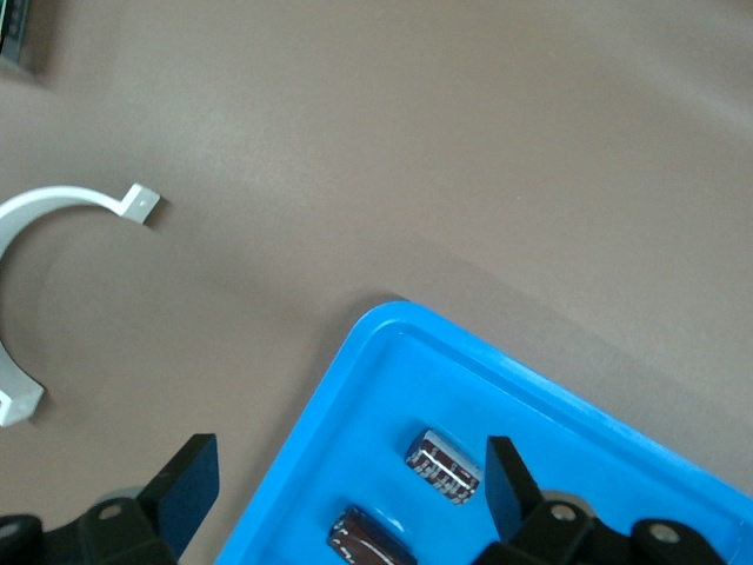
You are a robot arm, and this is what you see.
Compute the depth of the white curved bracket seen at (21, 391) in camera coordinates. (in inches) It's 13.1 in away.
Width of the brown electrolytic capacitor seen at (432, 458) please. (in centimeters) The brown electrolytic capacitor seen at (432, 458): about 2.8 cm.
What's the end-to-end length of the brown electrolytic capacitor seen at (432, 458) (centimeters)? I make the brown electrolytic capacitor seen at (432, 458) about 4.9 cm.
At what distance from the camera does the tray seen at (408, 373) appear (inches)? Roughly 12.9 in.
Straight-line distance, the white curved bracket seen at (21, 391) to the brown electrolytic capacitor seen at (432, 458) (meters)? Roughly 0.302 m.
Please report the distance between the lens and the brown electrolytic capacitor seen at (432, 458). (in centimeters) It's about 30.0 cm away.
